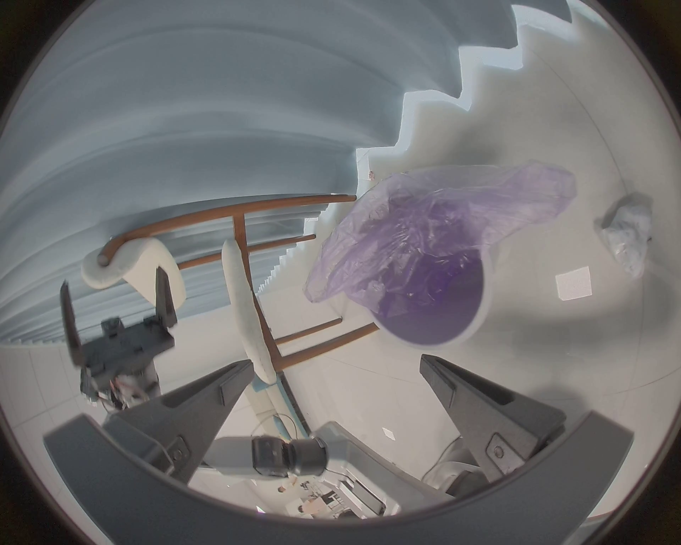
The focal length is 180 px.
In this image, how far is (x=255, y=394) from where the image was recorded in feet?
8.55

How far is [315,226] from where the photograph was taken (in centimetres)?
86.5

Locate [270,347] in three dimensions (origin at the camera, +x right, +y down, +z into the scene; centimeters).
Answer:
(-15.2, 16.5, 37.4)

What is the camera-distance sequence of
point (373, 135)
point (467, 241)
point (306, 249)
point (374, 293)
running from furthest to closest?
point (306, 249)
point (373, 135)
point (374, 293)
point (467, 241)

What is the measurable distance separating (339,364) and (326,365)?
213 millimetres

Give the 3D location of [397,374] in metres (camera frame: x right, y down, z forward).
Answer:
(0.225, 0.391, 0.631)

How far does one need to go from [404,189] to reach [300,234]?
2.350 ft

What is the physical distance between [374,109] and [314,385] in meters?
1.92

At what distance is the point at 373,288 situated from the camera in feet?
0.89

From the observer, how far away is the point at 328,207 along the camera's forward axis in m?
0.74

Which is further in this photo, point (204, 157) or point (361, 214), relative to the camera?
point (204, 157)

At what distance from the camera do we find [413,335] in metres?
0.25

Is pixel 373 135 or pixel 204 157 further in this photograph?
pixel 373 135

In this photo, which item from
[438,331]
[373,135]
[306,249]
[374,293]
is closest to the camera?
[438,331]

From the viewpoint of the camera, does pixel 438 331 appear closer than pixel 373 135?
Yes

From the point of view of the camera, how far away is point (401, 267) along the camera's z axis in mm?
235

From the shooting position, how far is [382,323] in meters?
0.29

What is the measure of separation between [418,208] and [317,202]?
1.241 feet

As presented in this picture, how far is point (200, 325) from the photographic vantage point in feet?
7.93

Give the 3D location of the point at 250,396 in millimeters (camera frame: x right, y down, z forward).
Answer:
(-1502, 2095, 2564)

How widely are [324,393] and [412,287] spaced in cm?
151.0

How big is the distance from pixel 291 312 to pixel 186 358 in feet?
8.15

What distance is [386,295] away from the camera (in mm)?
290
